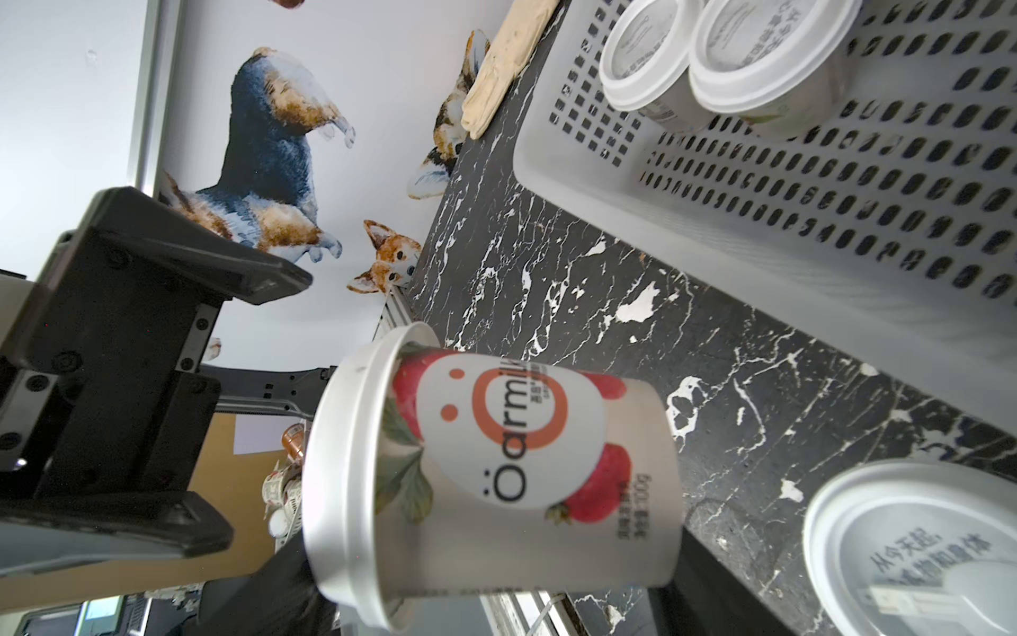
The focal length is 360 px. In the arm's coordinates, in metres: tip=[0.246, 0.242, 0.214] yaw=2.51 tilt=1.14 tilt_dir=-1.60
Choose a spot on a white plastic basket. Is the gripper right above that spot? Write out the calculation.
White plastic basket: at (853, 228)
Spot straight below the gripper: (757, 498)
Error right in the image ≈ 0.079 m
Error up in the image ≈ 0.131 m
Image right, in the arm's axes = (cos(yaw), sin(yaw)) = (cos(2.51), sin(2.51)) = (-0.807, 0.590)
Image up, in the arm's axes = (-sin(yaw), cos(yaw)) = (-0.590, -0.807)
Move = error right * image right + error up * image up = 0.079 * (-0.807, 0.590) + 0.131 * (-0.590, -0.807) = (-0.141, -0.059) m
Goal = tip + move = (0.246, 0.242) + (-0.141, -0.059) = (0.105, 0.183) m
Length of the move = sqrt((-0.141)^2 + (-0.059)^2) = 0.153 m
Lined up (within 0.02 m)? 0.153 >= 0.02, so no
